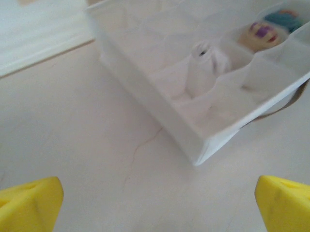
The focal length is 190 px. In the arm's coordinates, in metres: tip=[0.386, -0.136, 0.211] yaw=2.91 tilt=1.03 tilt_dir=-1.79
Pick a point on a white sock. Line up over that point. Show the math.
White sock: at (206, 65)
Spot straight below the gripper: (163, 220)
Gap right in the image ≈ 0.072 m
Gap up in the image ≈ 0.202 m
Image right, in the arm's axes = (cos(yaw), sin(yaw)) = (cos(2.91), sin(2.91)) = (-0.973, 0.230)
Image up, in the arm's axes = (-sin(yaw), cos(yaw)) = (-0.230, -0.973)
Move = gap right × image right + gap up × image up = 0.072 × (-0.973, 0.230) + 0.202 × (-0.230, -0.973) = (-0.117, -0.180) m
Goal = tip + move = (0.386, -0.136) + (-0.117, -0.180) = (0.269, -0.316) m
Length of the move = √((-0.117)² + (-0.180)²) = 0.215 m
Lined up before the move (within 0.02 m)? 0.215 ≥ 0.02, so no
